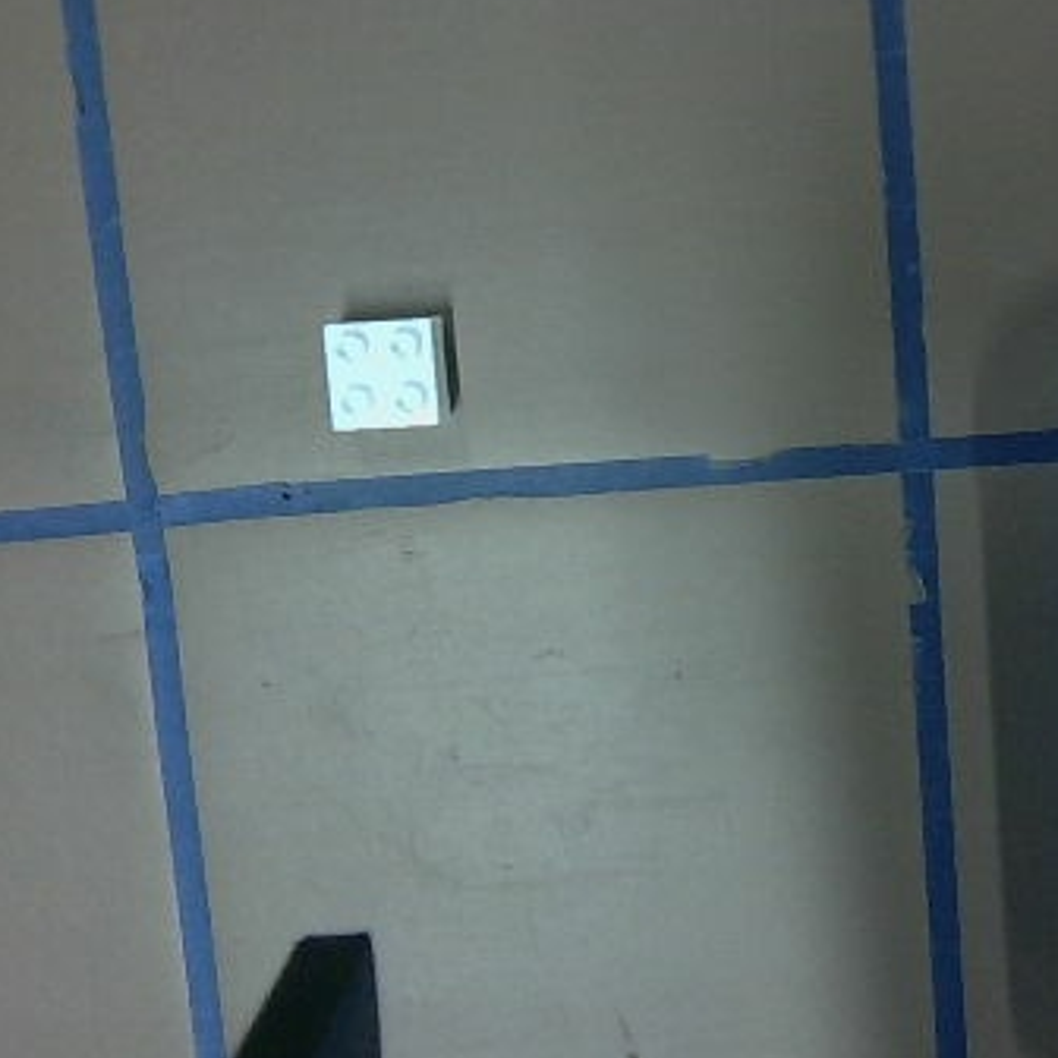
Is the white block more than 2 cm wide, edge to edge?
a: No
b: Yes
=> b
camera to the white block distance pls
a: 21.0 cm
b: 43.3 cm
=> b
